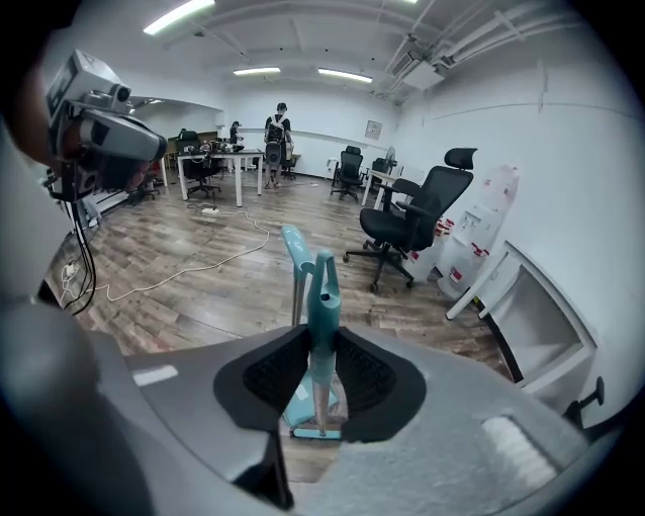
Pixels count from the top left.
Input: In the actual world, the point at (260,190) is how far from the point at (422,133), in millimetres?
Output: 3574 millimetres
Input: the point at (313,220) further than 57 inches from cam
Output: Yes
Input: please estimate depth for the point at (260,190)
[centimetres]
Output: 260.2 centimetres
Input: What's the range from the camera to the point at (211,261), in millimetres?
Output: 1107 millimetres
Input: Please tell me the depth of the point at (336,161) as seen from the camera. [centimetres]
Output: 403.4 centimetres
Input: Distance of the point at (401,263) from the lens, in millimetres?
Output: 1478 millimetres
